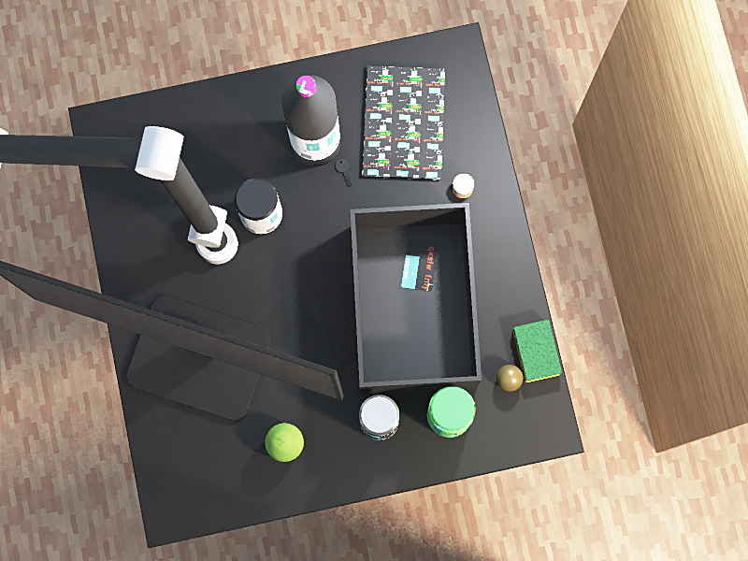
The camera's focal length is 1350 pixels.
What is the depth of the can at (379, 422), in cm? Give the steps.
Actual span ≈ 7.3 cm
Endpoints: (379, 395), (379, 439)
Span in the image = 439 - 395 = 44 px
Depth = focal length × actual span / span in the image = 1350 × 7.3 / 44 = 224.0 cm
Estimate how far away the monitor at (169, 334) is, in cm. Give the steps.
Actual span ≈ 16.6 cm
Endpoints: (150, 392), (181, 301)
Span in the image = √((181 - 150)² + (392 - 301)²) = 96 px
Depth = focal length × actual span / span in the image = 1350 × 16.6 / 96 = 233.4 cm
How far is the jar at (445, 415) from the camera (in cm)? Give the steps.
Actual span ≈ 8.4 cm
Endpoints: (433, 429), (468, 393)
Span in the image = √((468 - 433)² + (429 - 393)²) = 50 px
Depth = focal length × actual span / span in the image = 1350 × 8.4 / 50 = 226.8 cm
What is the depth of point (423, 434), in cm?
231.5
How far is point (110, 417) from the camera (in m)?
3.176
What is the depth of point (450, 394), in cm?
220.6
